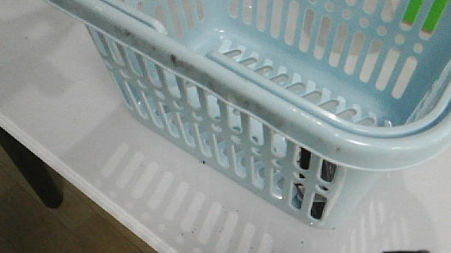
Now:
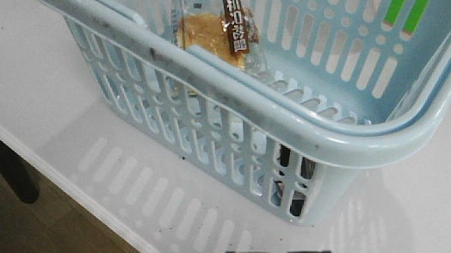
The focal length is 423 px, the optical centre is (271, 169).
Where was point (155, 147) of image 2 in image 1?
[175, 152]
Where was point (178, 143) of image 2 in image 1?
[198, 147]
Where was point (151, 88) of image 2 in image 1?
[172, 93]
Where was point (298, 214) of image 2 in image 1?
[319, 217]
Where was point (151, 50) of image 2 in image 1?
[172, 56]
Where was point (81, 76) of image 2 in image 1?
[103, 83]
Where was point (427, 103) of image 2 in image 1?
[450, 103]
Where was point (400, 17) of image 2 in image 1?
[419, 16]
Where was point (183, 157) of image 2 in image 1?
[204, 162]
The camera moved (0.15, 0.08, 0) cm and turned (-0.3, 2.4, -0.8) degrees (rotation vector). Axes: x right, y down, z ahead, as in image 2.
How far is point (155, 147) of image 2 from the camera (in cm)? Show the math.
In image 1: (175, 152)
Lens distortion: small
Corrected for the turn = (175, 152) rotated by (0.3, -2.4, 0.8) degrees = (156, 148)
Shift in x = 156 − 155 = 1 px, too small to triangulate
Depth ≈ 42.1 cm
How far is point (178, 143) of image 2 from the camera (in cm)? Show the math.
In image 1: (198, 147)
Lens distortion: small
Corrected for the turn = (198, 147) rotated by (0.3, -2.4, 0.8) degrees = (180, 143)
Shift in x = 180 − 178 = 2 px, too small to triangulate
Depth ≈ 38.9 cm
